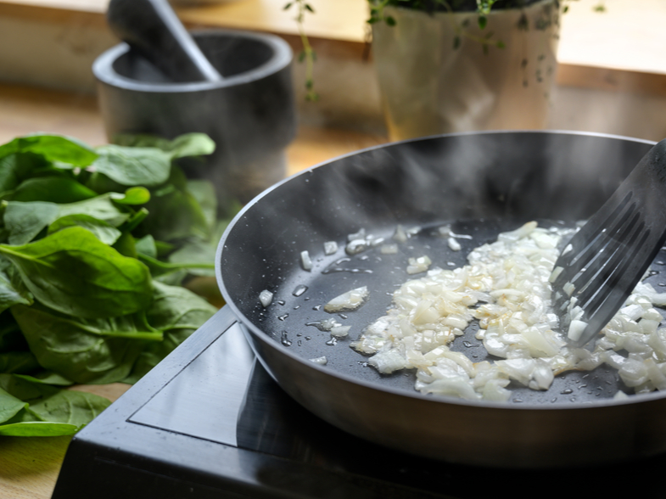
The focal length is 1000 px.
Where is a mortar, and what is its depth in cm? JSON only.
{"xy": [211, 108], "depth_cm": 60.1}
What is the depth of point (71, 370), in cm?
49.5
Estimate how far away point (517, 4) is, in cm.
58.6
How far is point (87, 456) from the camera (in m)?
0.40
